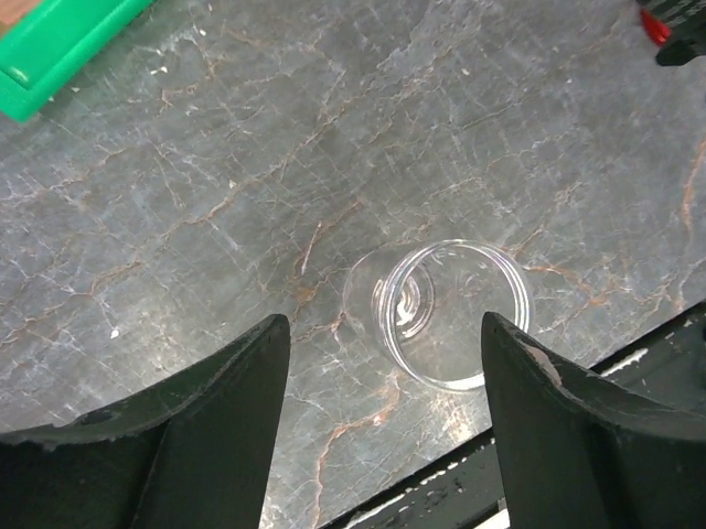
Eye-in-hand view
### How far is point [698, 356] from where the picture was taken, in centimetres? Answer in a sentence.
Looking through the camera, point [698, 356] is about 34.4 cm away.

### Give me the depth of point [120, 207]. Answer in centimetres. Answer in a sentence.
Point [120, 207] has a depth from the camera of 27.5 cm.

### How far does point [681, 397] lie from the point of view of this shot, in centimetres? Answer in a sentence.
The camera sees point [681, 397] at a depth of 34.0 cm.

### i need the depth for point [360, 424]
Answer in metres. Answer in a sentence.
The z-distance from the camera to point [360, 424] is 0.298 m.

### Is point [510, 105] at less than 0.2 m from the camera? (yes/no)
no

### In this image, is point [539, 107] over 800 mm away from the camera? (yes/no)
no

